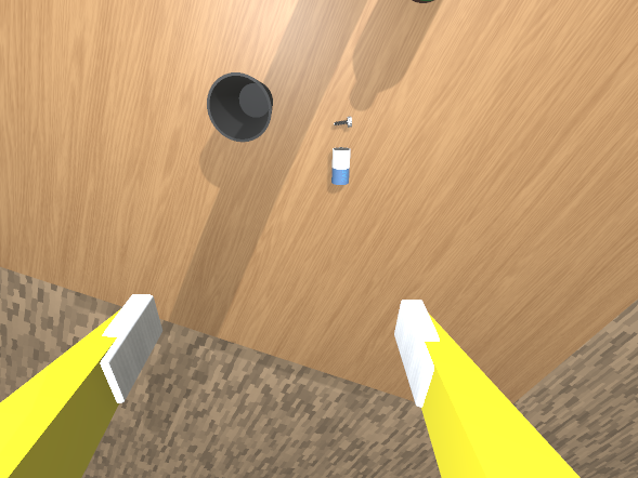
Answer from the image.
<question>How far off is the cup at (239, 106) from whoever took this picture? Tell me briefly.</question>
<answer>Maybe 44.4 cm.</answer>
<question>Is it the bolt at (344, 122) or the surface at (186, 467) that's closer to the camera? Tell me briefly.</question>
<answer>I'd say the bolt at (344, 122).</answer>
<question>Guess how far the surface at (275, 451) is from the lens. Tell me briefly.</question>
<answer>Estimated at 213.5 cm.</answer>
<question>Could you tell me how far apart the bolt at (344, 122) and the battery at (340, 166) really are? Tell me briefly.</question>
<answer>It comes to 5.9 cm.</answer>
